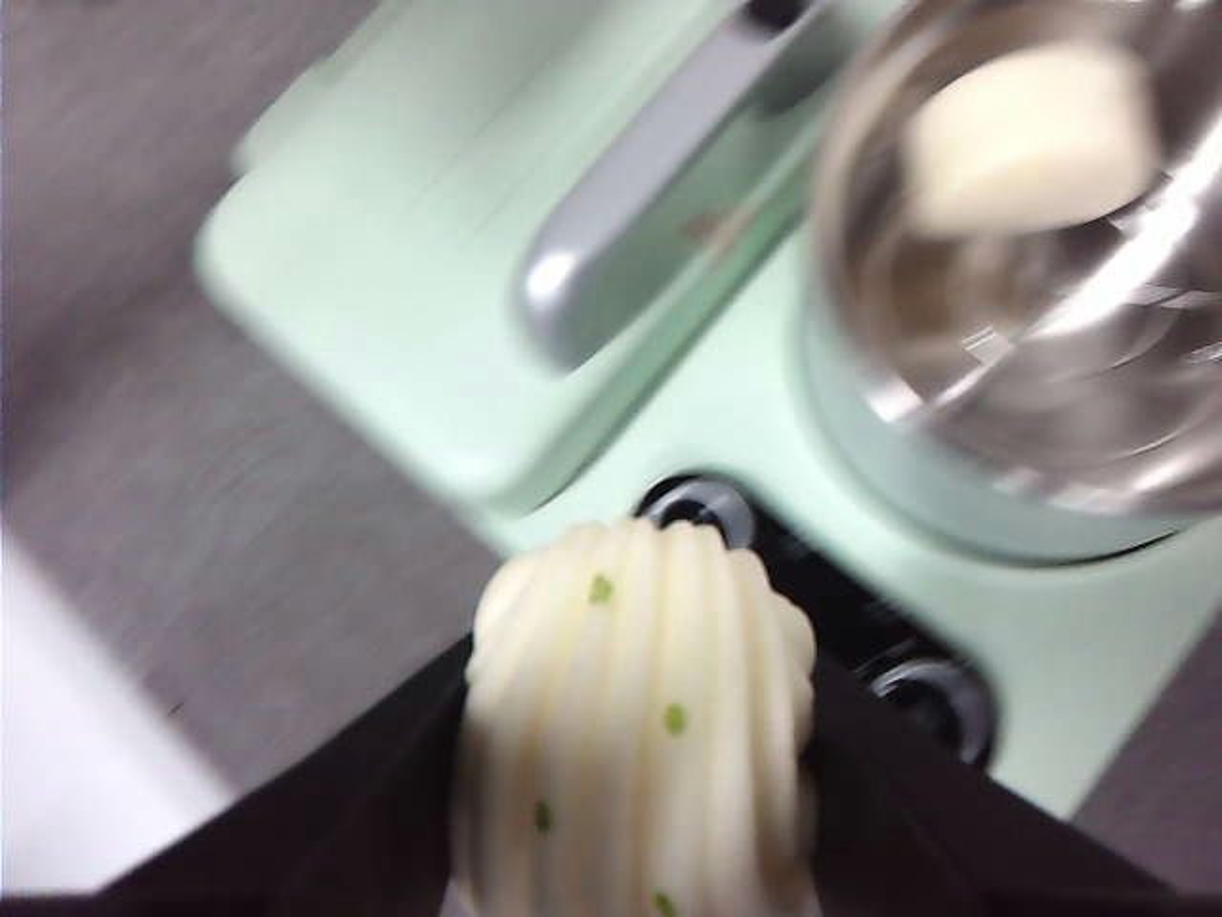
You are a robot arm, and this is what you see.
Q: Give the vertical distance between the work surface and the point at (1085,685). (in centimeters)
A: About 5 cm.
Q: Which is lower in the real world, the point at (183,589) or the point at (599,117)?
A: The point at (183,589).
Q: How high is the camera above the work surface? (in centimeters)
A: About 34 cm.
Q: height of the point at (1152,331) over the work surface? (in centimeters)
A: About 10 cm.
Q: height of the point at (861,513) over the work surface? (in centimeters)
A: About 6 cm.
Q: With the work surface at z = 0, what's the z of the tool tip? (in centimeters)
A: About 22 cm.
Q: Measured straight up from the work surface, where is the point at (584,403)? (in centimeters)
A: About 8 cm.
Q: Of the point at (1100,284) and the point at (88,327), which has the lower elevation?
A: The point at (88,327).
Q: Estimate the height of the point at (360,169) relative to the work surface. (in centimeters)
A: About 9 cm.
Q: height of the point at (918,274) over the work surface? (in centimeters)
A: About 9 cm.
